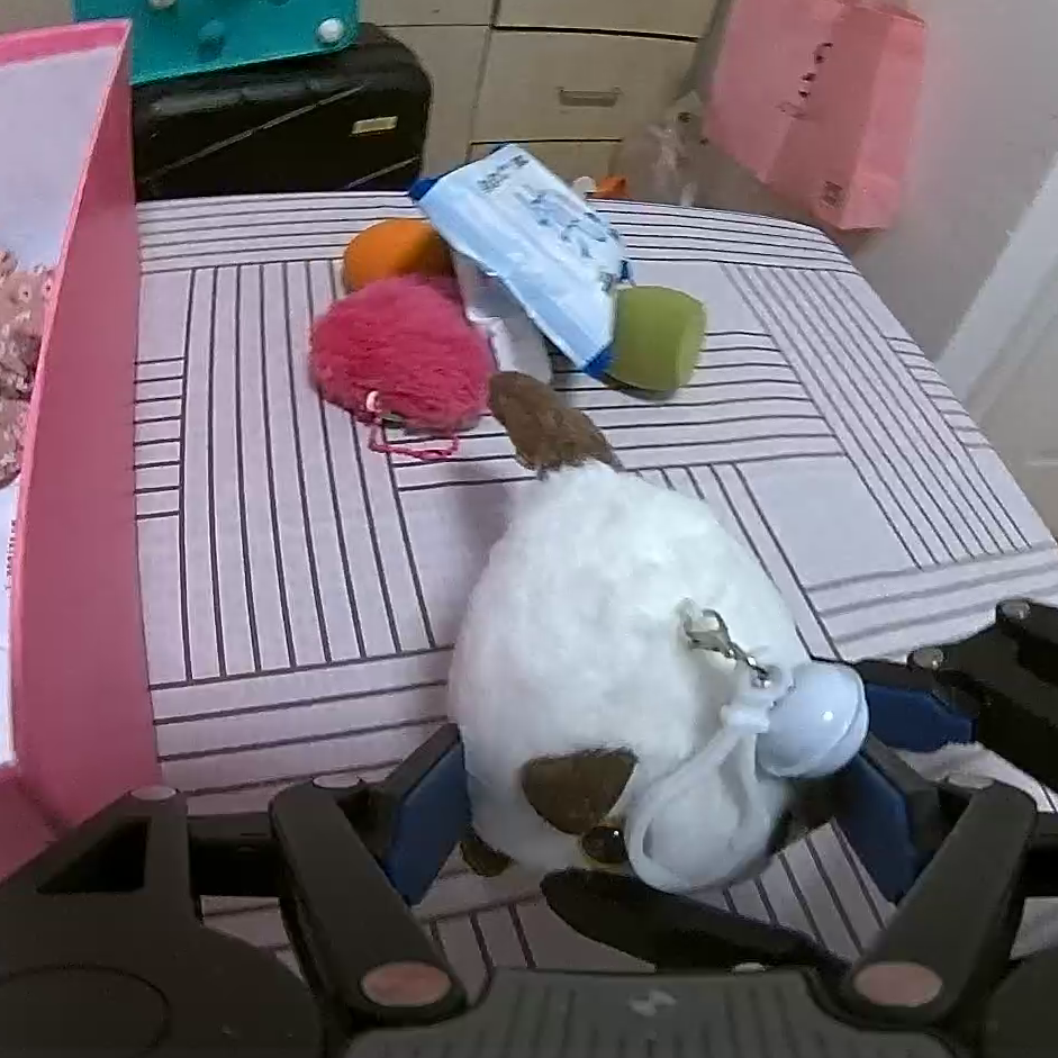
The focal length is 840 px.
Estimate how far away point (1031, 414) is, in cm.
102.7
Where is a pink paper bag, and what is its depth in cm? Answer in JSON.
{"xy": [817, 111], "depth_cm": 85.7}
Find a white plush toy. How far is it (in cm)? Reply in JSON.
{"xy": [626, 617], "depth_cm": 14.0}
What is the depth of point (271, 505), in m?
0.24
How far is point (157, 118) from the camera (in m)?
0.64
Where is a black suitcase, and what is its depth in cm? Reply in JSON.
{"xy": [278, 123], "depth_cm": 71.9}
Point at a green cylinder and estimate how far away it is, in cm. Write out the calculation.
Pixel: (660, 336)
Edges: (646, 395), (665, 287)
Apparent size = √((665 - 646)² + (395 - 287)²) = 110 px
Real size ≈ 4.2 cm
Depth = focal length · real size / apparent size = 840 · 4.2 / 110 = 32.1 cm
